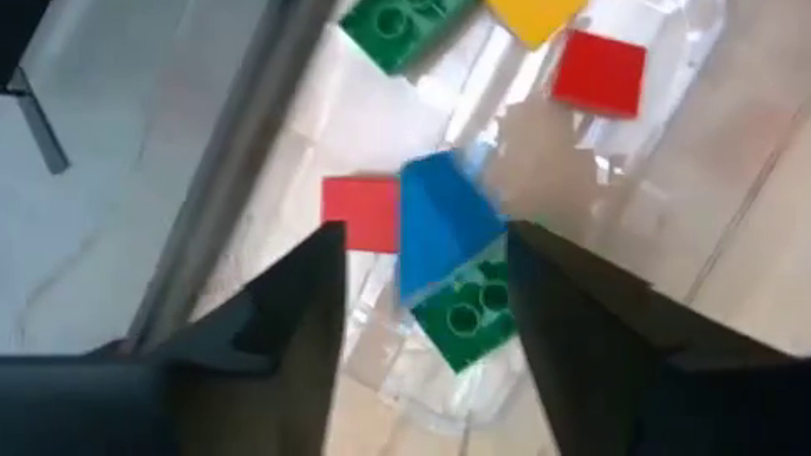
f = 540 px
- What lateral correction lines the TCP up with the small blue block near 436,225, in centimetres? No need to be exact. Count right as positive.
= 1
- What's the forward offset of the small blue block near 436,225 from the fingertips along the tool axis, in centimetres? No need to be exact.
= 9
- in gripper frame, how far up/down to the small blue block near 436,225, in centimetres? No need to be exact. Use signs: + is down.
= 4
